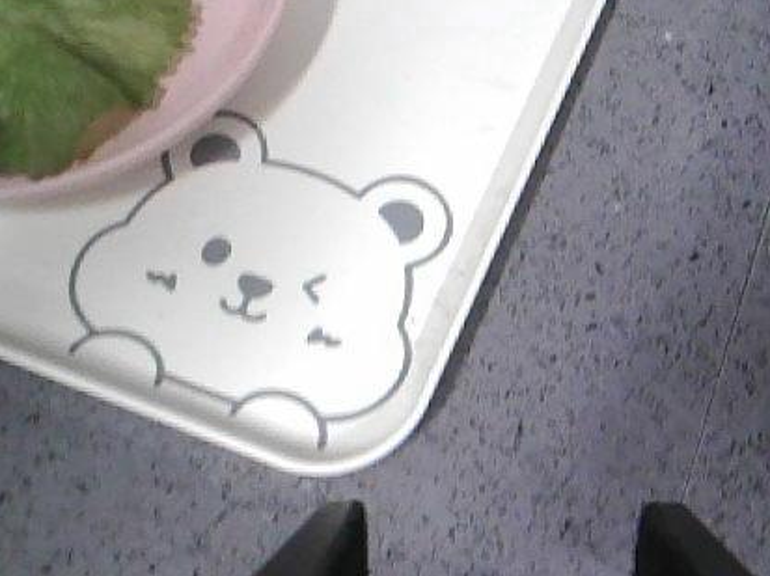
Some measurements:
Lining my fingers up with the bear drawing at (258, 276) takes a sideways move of 0.078 m to the left.
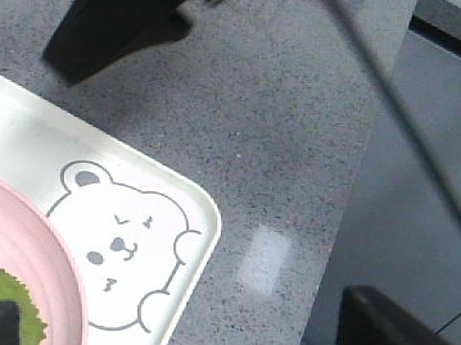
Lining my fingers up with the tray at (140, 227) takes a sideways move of 0.017 m to the left.
